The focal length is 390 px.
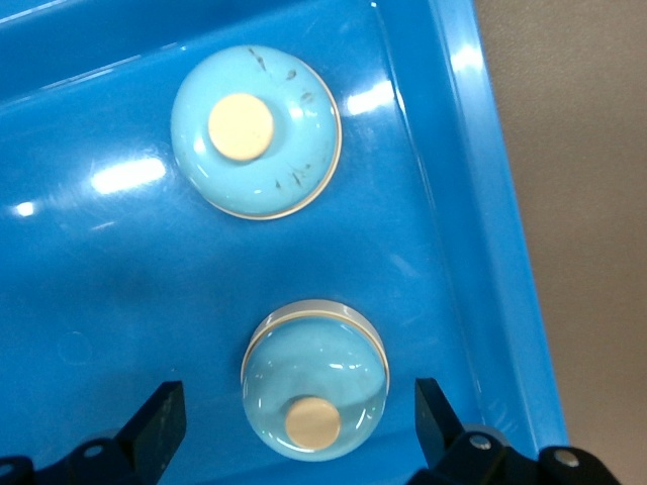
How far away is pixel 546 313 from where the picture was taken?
177mm

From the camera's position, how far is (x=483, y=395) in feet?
0.569

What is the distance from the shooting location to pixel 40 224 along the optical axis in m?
0.170

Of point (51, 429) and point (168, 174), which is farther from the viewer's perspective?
point (51, 429)

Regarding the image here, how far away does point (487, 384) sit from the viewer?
16.8 centimetres

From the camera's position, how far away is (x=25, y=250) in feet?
0.565

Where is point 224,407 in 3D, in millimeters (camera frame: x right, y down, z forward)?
(-48, 78, 187)

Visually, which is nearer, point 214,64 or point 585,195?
point 214,64

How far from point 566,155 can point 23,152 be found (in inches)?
9.06

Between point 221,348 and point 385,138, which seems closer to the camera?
point 385,138

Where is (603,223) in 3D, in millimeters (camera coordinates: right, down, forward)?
(121, -9, 170)

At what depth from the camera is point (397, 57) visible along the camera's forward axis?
0.150 m

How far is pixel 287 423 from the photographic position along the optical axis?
0.142m

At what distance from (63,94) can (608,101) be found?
225 millimetres

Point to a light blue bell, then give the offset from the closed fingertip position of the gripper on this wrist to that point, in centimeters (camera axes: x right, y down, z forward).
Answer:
(314,379), offset (0.7, -1.0, -1.9)

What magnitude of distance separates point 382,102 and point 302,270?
7.8 centimetres

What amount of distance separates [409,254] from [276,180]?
0.070 m

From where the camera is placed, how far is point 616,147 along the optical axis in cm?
16.4
